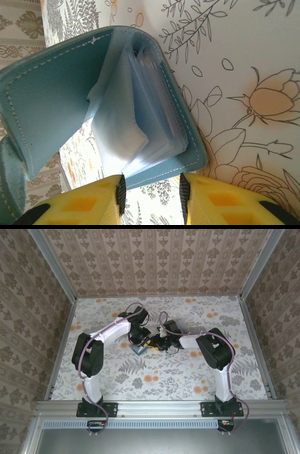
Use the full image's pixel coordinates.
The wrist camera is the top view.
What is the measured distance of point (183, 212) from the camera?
90mm

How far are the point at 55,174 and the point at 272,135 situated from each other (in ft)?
2.409

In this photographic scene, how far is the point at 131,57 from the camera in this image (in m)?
0.095

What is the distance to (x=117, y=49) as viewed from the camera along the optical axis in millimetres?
95

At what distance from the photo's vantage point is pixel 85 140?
27.8 centimetres

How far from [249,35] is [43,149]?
0.118 m

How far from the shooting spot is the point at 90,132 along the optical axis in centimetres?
24.5

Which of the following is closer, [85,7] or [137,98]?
[137,98]

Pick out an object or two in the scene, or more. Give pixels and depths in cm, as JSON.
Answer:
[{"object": "card holder", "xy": [46, 103], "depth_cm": 8.7}, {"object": "bench", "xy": [243, 70], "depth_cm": 6.7}]

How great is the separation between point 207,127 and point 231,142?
1.3 centimetres

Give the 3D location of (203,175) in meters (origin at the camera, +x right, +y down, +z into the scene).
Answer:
(0.026, 0.031, 0.091)

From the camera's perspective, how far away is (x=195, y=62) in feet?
0.277

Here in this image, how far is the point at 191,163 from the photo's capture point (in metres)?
0.093

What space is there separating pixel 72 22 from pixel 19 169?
0.213 metres

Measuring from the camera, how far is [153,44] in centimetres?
10.0

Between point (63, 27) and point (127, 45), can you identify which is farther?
point (63, 27)

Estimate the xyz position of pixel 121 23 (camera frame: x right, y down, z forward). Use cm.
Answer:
(-2.2, -6.6, 13.4)
